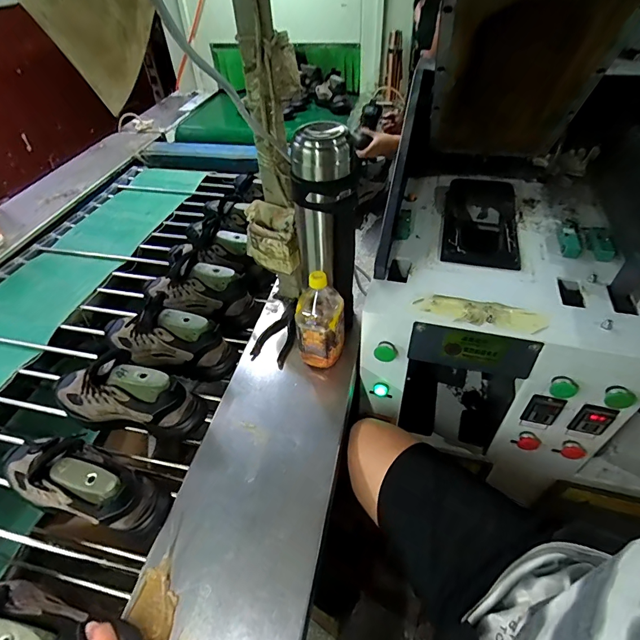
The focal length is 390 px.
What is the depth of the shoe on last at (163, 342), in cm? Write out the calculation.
Edge pixels: (114, 320), (220, 379)
Actual size ≈ 25.6 cm
Size in the image = √((220 − 114)² + (379 − 320)²) = 121 px
Depth = focal length × actual size ÷ size in the image = 390 × 25.6 ÷ 121 = 82.5 cm
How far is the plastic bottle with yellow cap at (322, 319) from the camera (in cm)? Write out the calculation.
Edge pixels: (317, 270), (321, 369)
Actual size ≈ 18.6 cm
Size in the image = √((321 − 317)² + (369 − 270)²) = 99 px
Depth = focal length × actual size ÷ size in the image = 390 × 18.6 ÷ 99 = 73.3 cm
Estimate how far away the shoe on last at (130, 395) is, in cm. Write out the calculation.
Edge pixels: (64, 375), (195, 431)
Actual size ≈ 26.3 cm
Size in the image = √((195 − 64)² + (431 − 375)²) = 142 px
Depth = focal length × actual size ÷ size in the image = 390 × 26.3 ÷ 142 = 72.2 cm
